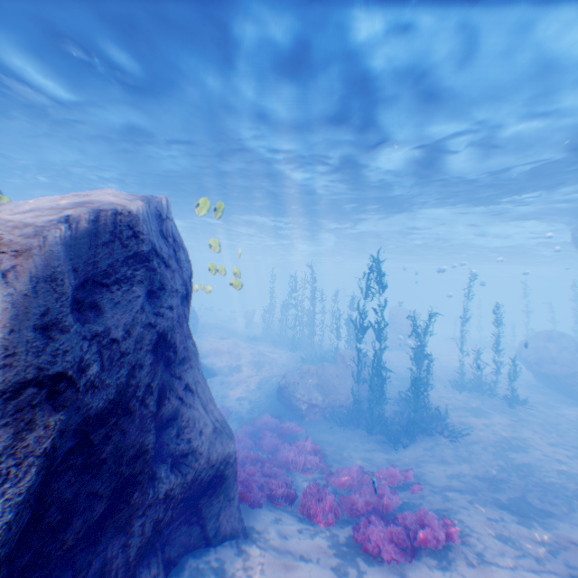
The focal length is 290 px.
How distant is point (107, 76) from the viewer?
10.6m

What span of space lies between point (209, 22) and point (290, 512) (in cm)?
1348

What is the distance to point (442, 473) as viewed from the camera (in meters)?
10.0

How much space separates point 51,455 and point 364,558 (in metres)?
6.38

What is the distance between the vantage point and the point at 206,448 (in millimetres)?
5289

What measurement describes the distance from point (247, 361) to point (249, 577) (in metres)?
17.1

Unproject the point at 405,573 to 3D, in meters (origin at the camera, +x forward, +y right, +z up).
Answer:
(5.61, 2.27, -5.52)

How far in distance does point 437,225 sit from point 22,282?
101 ft

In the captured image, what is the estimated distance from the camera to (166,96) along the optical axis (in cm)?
1150

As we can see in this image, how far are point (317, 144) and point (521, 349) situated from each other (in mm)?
21809

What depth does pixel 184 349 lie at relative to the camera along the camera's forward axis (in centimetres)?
578

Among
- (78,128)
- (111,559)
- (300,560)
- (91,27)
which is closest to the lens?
(111,559)

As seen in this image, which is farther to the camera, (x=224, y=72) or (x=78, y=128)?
(x=78, y=128)

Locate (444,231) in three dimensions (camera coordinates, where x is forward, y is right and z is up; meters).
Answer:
(29.81, 16.07, 5.92)

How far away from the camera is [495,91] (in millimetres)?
10062

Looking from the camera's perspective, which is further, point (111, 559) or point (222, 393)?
point (222, 393)

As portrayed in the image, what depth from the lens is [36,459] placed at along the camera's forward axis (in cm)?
232

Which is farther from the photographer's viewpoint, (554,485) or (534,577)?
(554,485)

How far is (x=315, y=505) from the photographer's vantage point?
7.33m

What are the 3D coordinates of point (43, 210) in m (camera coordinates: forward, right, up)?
(3.54, -3.00, 0.96)

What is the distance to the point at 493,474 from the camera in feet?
31.9

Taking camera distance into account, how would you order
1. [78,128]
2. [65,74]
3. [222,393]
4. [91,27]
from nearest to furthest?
[91,27], [65,74], [78,128], [222,393]

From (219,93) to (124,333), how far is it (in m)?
11.0
